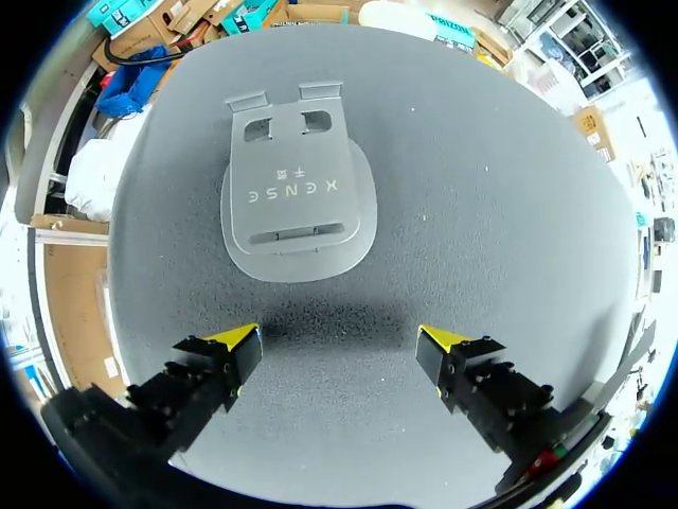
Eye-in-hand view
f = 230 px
Depth to the phone stand near x=298, y=195, please. [cm]

Close to 9.5 centimetres.

camera to the point at x=357, y=280 distance pls
[cm]

11.3 centimetres.

What distance is the point at x=359, y=287 from the camera at? [cm]

It's about 11.3 centimetres away.

Depth estimate for the point at x=387, y=108, please. [cm]

Somewhere near 11.7 centimetres.

The point at x=421, y=411 closer than 5 centimetres to the lens? (Y/N)

N

Can you tell how far the point at x=206, y=300 is from the camera? [cm]

The point at x=206, y=300 sits about 10.6 centimetres away.

